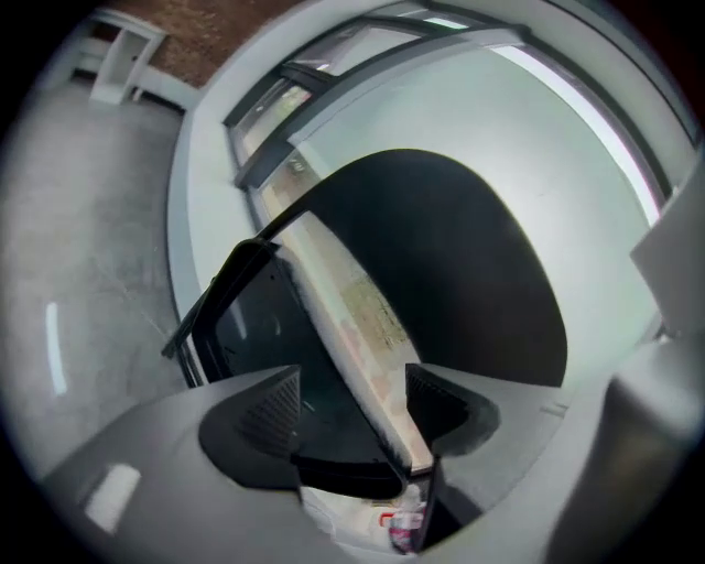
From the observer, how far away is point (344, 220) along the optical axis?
19.7 cm

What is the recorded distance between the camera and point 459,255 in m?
0.164

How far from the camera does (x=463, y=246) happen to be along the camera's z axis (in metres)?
0.162

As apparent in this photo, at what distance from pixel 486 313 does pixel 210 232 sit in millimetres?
702

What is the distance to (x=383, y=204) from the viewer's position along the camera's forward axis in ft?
0.596

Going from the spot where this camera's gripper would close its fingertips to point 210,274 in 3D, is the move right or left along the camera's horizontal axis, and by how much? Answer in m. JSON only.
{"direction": "left", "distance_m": 0.407}

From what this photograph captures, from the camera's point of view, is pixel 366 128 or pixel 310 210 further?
pixel 366 128

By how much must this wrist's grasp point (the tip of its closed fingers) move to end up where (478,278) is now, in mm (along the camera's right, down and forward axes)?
(129, -58, 48)

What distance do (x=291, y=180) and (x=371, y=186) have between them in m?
0.739

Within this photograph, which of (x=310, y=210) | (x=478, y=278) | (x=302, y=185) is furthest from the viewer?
(x=302, y=185)

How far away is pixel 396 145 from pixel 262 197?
65.5 cm

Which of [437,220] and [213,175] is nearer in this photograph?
[437,220]

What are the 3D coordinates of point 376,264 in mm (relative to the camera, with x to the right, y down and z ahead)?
(27, -21, 193)

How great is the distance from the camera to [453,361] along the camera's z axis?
0.139 metres

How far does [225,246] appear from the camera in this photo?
1.533 ft

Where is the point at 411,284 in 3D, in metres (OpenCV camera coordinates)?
(0.066, 0.003, 0.182)

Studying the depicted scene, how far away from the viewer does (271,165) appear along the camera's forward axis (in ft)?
2.155

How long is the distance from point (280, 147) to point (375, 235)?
77.6cm

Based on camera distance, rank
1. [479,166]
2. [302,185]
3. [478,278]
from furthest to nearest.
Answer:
[302,185], [479,166], [478,278]

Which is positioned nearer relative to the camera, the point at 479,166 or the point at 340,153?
the point at 479,166

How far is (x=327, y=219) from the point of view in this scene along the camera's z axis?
0.200 m

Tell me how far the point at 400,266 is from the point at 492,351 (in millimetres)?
149

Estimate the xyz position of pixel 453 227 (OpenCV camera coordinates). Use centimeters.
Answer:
(11.1, -6.1, 16.4)

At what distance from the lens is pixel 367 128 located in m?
0.515

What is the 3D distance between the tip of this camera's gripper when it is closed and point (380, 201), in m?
0.167

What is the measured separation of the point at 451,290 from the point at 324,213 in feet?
0.577
